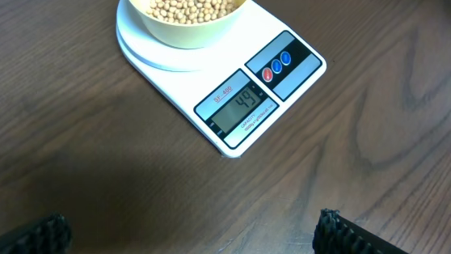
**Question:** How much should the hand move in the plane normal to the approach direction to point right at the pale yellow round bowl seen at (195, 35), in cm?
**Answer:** 0.1 cm to the right / 5.1 cm up

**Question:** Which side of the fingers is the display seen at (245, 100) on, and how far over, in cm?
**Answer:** 5.0 cm to the right

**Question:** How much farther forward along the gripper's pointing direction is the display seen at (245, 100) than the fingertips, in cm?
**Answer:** 17.4 cm

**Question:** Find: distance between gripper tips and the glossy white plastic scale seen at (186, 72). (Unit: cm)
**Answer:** 19.2 cm

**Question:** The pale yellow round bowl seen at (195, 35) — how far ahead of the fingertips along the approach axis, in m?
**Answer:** 0.168 m

